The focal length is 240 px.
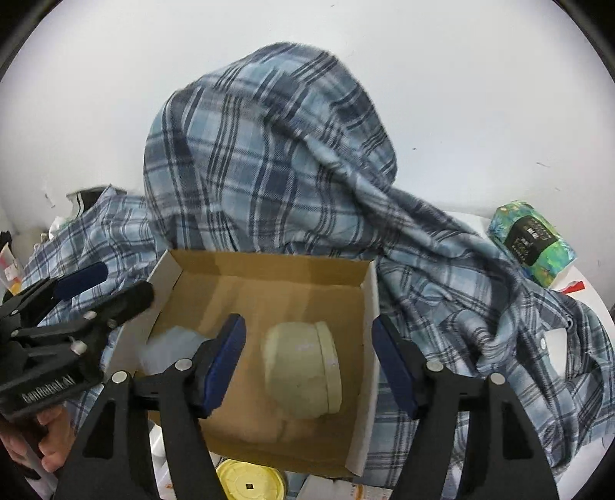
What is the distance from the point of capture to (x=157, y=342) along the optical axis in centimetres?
20.8

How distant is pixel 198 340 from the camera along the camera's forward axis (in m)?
0.209

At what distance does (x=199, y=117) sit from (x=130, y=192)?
1.223ft

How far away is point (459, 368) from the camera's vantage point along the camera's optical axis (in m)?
0.153

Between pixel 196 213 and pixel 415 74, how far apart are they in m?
0.302

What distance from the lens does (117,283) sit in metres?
0.256

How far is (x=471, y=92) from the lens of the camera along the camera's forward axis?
0.192 meters

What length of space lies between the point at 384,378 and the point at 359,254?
12.2 cm

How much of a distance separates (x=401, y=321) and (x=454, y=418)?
161mm

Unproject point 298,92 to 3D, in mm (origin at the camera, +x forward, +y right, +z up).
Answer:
(140, -5, 118)

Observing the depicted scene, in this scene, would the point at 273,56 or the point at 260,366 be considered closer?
the point at 273,56

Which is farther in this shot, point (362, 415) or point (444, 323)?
point (444, 323)

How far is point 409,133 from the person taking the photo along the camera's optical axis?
26.2 centimetres

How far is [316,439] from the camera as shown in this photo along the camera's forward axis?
0.476ft

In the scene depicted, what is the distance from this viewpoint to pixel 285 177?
178mm

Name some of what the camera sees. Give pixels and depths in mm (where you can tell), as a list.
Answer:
- open cardboard box (269, 259): 232 mm
- green packet (532, 240)
- cream lidded jar (304, 369)
- blue plaid shirt (269, 154): 168 mm
- yellow lid (250, 481)

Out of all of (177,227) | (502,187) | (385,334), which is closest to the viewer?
(385,334)

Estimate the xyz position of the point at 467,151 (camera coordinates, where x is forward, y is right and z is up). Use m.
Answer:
(0.255, 0.232, 0.151)
